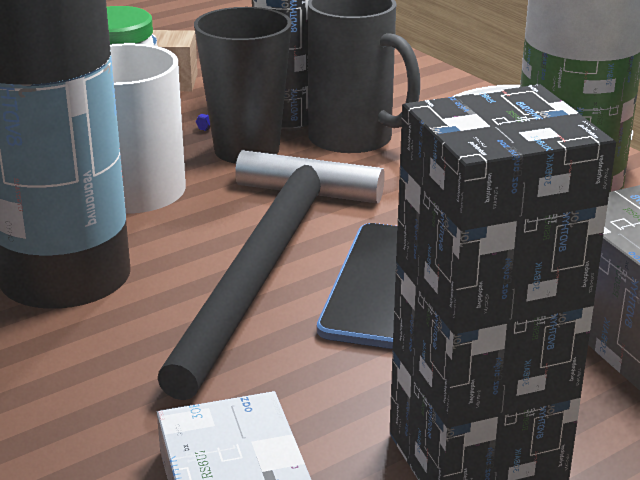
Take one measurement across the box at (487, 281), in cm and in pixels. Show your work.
Physical size ~ 10.0 cm
Opposite edges: (395, 278), (595, 286)
Apparent size = sqrt((595 - 395)**2 + (286 - 278)**2) = 200 px
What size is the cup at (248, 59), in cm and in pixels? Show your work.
Physical size ~ 11.8 cm
Opposite edges: (240, 7), (263, 152)
Apparent size = sqrt((263 - 240)**2 + (152 - 7)**2) = 147 px
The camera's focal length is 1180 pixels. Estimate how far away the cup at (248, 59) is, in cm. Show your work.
Distance = focal length * physical size / apparent size = 1180 * 11.8 / 147 = 94.7 cm
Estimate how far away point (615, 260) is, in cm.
68.3
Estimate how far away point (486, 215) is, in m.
0.515
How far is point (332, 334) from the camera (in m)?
0.728
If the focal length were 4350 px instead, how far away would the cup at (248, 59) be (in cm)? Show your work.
Distance = focal length * physical size / apparent size = 4350 * 11.8 / 147 = 349.2 cm
